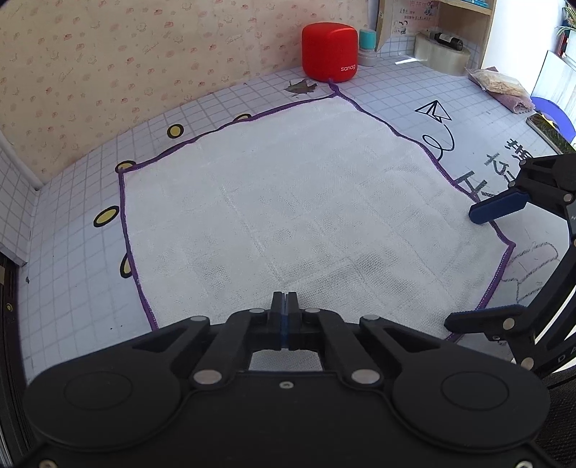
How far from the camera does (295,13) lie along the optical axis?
0.27 meters

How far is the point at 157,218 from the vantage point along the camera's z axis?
21.1 centimetres

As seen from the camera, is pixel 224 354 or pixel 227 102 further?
pixel 227 102

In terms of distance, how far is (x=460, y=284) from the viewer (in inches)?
6.36

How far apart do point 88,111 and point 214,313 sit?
0.991 ft

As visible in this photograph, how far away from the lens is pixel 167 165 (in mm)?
246

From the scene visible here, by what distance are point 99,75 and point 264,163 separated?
0.788 ft

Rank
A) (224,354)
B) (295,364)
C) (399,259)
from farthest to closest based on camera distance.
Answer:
(399,259), (295,364), (224,354)

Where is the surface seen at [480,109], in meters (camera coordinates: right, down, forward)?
(0.290, -0.188, 0.284)

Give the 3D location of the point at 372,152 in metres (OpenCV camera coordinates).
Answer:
(0.082, -0.080, 0.237)

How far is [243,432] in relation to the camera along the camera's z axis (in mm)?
42

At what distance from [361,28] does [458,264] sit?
0.37 metres

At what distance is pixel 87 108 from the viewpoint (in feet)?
0.79

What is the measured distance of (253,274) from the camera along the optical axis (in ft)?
0.59

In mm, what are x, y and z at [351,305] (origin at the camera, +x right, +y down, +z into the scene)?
(42, 44, 163)

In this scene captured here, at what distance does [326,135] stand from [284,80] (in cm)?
14.8

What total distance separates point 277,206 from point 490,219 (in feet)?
0.58

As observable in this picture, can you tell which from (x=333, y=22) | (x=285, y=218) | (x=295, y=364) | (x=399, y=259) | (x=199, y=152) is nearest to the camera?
(x=295, y=364)

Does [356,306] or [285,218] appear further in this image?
[285,218]

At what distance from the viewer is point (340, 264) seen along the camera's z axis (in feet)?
0.59

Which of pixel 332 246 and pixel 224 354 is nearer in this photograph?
pixel 224 354

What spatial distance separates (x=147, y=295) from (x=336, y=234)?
14.6 centimetres

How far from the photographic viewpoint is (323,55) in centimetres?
28.0
